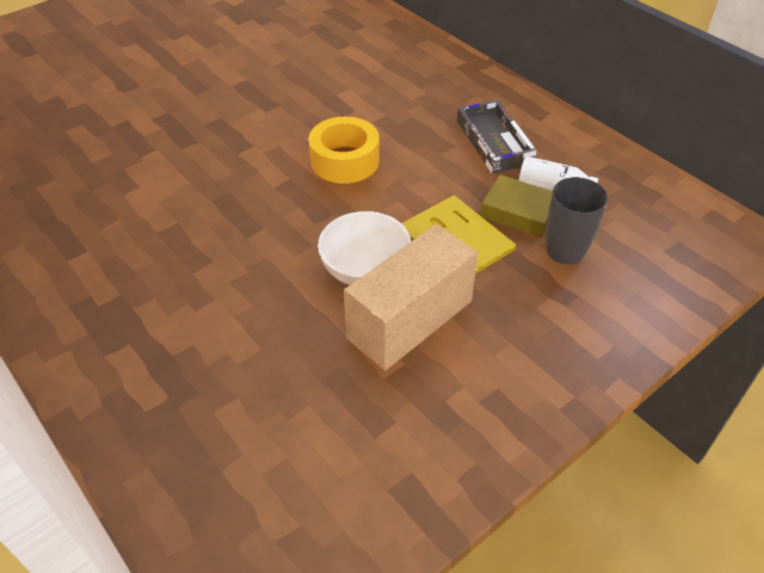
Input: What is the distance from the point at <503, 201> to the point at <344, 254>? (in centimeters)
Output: Around 25.6 cm
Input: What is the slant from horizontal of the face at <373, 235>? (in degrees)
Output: Around 55 deg
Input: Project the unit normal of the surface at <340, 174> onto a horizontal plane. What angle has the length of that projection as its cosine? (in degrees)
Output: Around 0 deg
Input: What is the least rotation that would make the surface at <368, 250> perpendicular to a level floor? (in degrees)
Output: Around 89 deg
